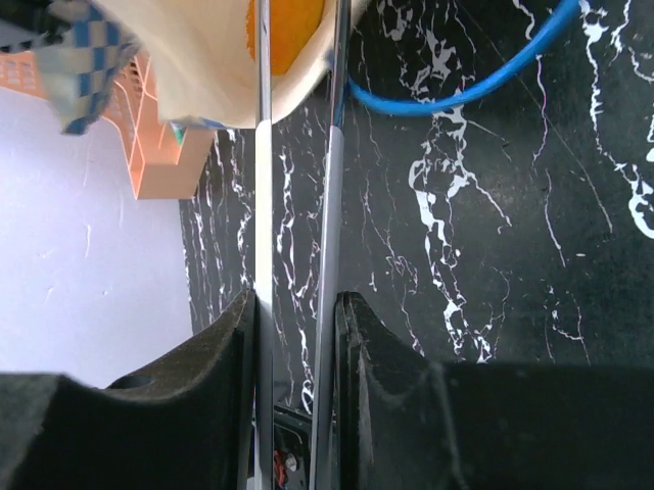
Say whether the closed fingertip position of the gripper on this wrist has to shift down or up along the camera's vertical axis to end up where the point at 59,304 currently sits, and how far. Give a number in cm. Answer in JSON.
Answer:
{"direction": "down", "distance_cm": 8.1}

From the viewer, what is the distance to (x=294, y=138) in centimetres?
45.6

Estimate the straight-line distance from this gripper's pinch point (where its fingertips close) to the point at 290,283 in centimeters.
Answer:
33.6

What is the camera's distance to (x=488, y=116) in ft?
0.89

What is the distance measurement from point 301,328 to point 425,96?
10.52 inches

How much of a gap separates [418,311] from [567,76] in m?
0.18

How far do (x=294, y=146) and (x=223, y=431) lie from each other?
406 millimetres

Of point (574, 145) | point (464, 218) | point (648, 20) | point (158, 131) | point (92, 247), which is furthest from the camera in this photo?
point (92, 247)

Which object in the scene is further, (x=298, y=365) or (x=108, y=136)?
(x=108, y=136)

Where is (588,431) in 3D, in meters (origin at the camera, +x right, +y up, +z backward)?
(0.019, -0.013, -0.031)

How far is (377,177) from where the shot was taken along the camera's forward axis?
0.36 meters

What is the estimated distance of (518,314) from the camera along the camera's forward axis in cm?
26.2

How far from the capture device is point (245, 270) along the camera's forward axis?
0.58 m

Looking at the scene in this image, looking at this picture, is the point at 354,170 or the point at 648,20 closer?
the point at 648,20

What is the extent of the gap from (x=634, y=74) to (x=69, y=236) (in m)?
0.80

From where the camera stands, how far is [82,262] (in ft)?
2.48

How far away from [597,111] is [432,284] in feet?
0.48

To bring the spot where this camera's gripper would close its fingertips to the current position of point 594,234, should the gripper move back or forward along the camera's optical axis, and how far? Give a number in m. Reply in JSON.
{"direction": "forward", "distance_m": 0.075}

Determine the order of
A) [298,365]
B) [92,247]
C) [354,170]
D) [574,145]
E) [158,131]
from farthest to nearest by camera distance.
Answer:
[92,247] > [158,131] > [298,365] > [354,170] > [574,145]

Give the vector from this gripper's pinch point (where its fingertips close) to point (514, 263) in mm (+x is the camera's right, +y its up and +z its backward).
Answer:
(120, 7, -113)

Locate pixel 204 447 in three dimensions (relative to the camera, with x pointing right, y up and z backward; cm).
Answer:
(-1.7, -2.9, -6.2)

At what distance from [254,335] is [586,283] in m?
0.19

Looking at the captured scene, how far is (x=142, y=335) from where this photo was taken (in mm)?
798

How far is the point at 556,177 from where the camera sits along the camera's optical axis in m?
0.24

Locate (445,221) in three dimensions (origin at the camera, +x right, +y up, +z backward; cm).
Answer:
(8.0, 1.6, -30.3)

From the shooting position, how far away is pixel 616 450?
0.03 metres

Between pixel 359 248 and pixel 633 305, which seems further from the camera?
pixel 359 248
